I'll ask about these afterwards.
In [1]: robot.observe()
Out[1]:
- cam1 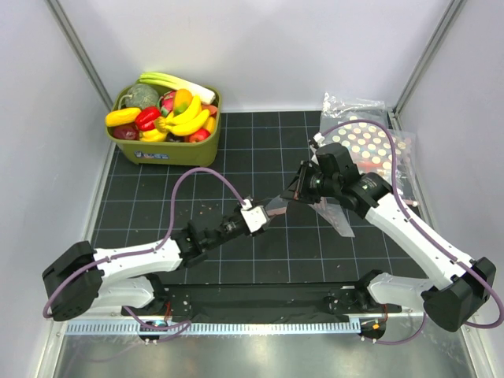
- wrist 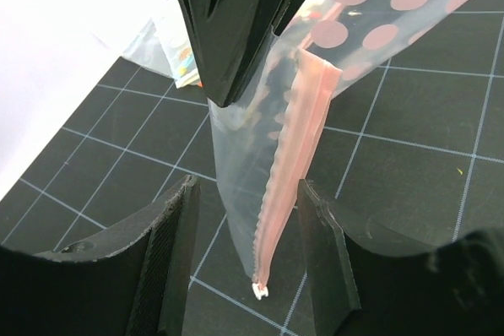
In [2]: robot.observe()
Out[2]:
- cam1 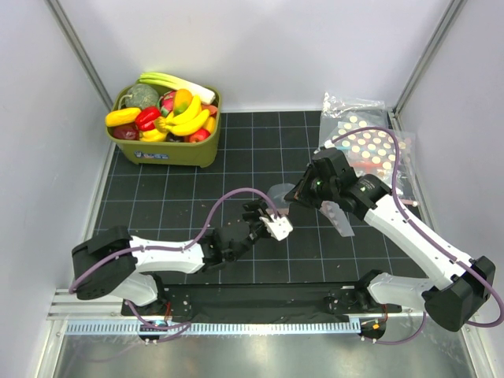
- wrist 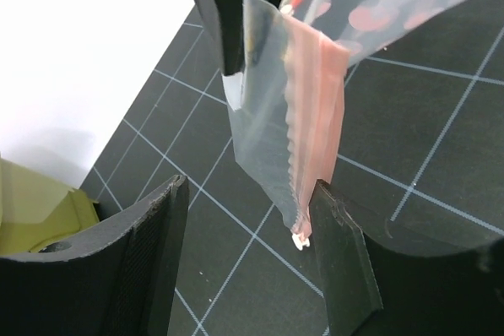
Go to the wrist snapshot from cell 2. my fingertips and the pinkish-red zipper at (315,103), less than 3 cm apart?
No

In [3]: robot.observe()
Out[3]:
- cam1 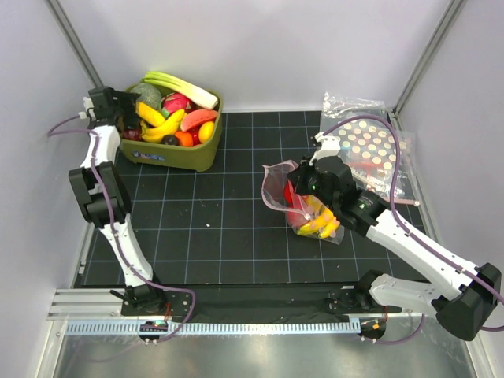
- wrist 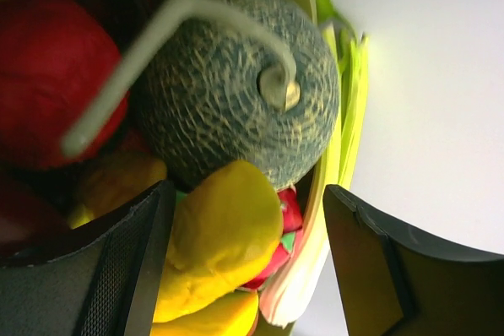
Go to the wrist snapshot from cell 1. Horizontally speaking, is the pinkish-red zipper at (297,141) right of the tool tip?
Yes

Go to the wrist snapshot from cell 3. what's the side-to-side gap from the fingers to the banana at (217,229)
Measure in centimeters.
1.2 cm left

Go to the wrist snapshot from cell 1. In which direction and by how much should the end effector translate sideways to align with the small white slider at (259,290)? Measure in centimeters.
0.7 cm right

